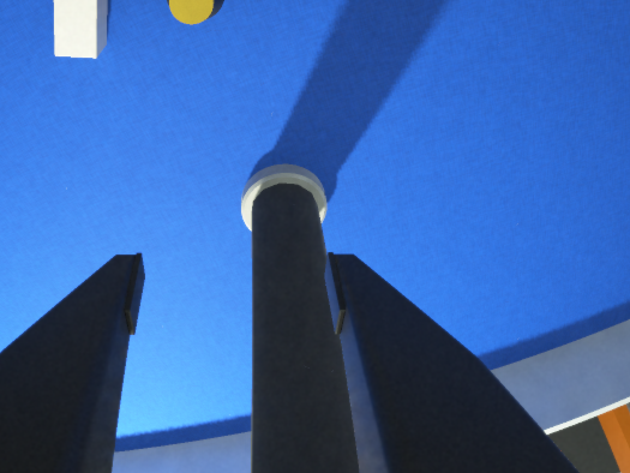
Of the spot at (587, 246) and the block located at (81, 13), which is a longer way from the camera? I'd go with the spot at (587, 246).
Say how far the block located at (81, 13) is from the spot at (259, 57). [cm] Close to 16.5 cm.
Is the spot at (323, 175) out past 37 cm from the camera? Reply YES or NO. YES.
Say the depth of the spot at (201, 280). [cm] It's 62.0 cm away.
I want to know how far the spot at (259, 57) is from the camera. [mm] 456 mm, roughly.
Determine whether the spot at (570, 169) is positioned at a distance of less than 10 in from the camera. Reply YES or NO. NO.
